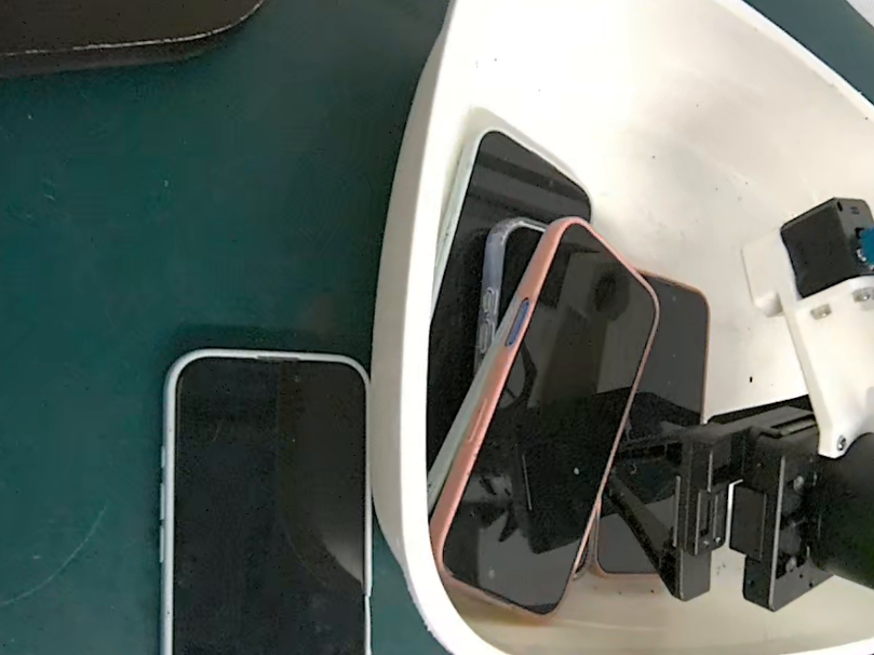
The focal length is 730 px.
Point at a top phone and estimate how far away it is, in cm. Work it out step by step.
Pixel: (546, 412)
Endpoints: (483, 591), (600, 239)
Size in pixels = sqrt((600 - 483)^2 + (591 - 239)^2) = 371 px
True size: about 14.5 cm
Distance from the camera = focal length * true size / size in pixels = 730 * 14.5 / 371 = 28.5 cm
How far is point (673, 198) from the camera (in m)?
0.41
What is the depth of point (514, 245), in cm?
31.2
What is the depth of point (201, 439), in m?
0.25
